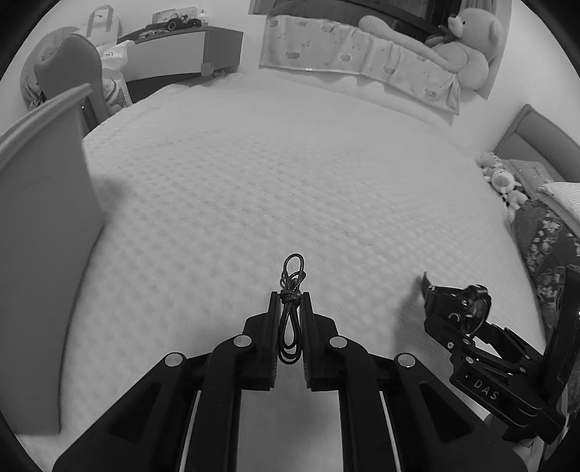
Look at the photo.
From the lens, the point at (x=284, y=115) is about 21 inches away.
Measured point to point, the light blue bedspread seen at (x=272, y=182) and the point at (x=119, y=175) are 10 inches apart.
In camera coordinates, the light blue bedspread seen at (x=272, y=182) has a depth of 13 inches.
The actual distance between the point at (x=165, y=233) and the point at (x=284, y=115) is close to 18 inches.
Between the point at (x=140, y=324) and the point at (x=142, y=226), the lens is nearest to the point at (x=140, y=324).
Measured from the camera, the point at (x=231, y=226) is 10 inches away.
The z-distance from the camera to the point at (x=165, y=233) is 9 inches.
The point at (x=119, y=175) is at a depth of 11 inches.
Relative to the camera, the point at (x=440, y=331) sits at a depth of 6 inches.
